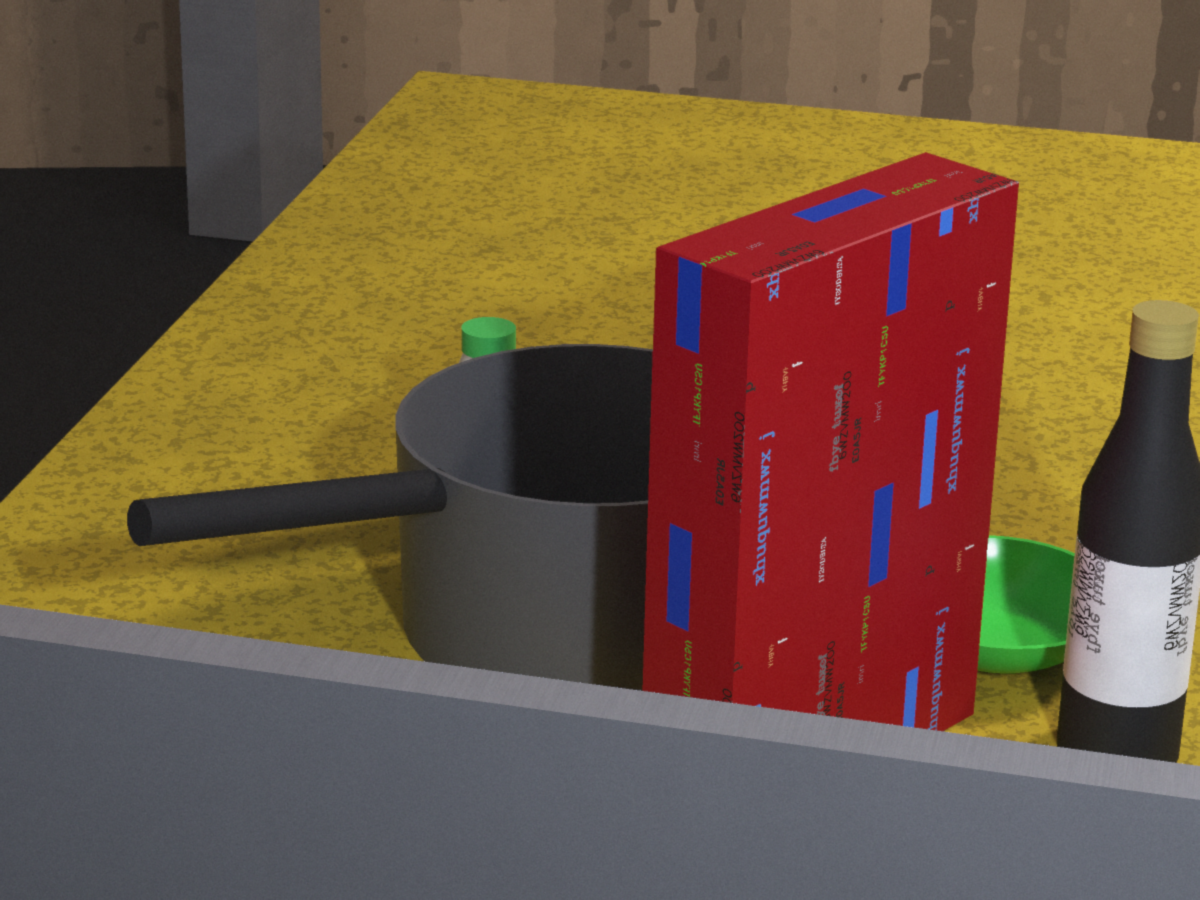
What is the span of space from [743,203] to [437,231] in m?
0.230

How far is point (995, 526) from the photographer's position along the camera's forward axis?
1653mm

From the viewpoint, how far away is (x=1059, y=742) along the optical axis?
1430 millimetres

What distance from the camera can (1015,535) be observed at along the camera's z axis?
1.644 meters

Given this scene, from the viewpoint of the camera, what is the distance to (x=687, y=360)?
1262mm

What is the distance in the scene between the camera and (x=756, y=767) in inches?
35.98

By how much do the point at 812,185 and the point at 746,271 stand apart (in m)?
0.943

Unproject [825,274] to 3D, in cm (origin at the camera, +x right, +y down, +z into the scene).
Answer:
(9.7, -7.6, 125.6)

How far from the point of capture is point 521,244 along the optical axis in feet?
6.691

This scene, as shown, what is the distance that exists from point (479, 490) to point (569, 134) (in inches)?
34.48

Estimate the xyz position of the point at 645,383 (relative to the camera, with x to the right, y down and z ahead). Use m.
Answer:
(0.025, -0.036, 1.588)

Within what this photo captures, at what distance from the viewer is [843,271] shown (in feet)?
4.150

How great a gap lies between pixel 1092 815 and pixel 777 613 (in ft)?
1.393

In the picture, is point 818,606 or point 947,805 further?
point 818,606

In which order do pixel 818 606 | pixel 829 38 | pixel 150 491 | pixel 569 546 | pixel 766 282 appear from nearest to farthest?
pixel 766 282 → pixel 818 606 → pixel 569 546 → pixel 150 491 → pixel 829 38

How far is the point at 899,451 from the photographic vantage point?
1.339m

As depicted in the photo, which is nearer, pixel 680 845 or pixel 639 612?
pixel 680 845
